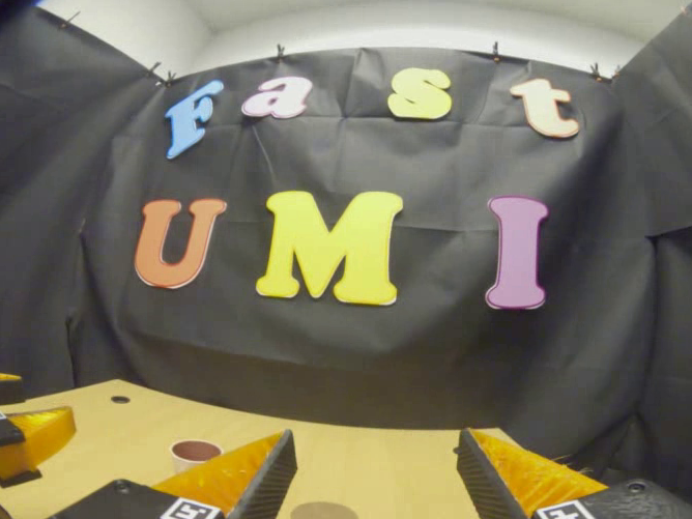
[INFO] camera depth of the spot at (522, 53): 38 inches
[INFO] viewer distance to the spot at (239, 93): 43 inches
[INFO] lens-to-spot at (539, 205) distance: 28 inches
